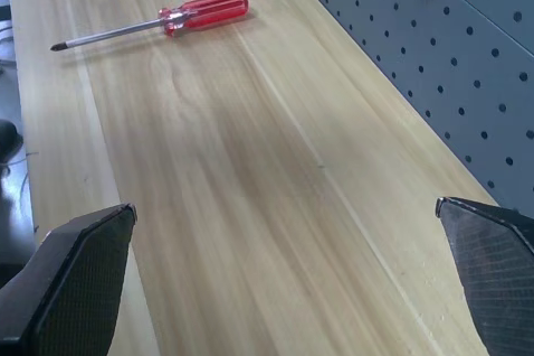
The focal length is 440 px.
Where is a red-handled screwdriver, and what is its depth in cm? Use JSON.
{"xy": [198, 13], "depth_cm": 39.8}
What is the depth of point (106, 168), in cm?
30.1
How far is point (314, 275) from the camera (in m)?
0.26
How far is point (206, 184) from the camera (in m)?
0.29
